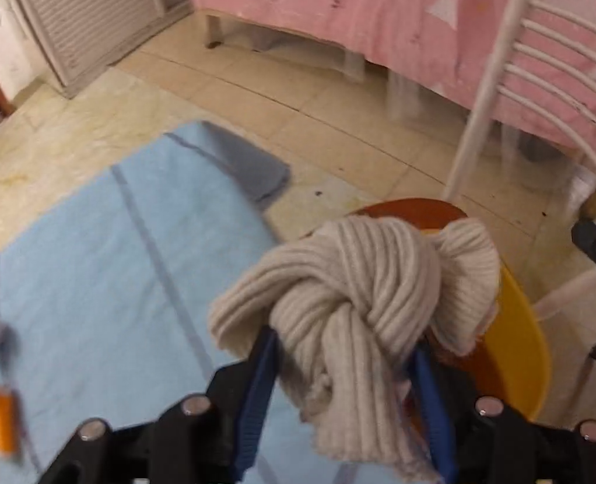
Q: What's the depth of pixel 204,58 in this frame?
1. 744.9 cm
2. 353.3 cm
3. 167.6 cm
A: 3.
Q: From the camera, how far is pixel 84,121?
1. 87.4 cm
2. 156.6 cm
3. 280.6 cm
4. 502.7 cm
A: 2.
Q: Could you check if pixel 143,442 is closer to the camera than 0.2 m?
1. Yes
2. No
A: 1.
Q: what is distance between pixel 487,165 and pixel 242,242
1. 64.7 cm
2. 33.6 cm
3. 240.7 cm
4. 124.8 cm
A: 4.
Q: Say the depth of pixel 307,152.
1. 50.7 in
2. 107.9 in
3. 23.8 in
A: 1.
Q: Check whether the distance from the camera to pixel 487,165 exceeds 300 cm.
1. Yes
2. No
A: 2.
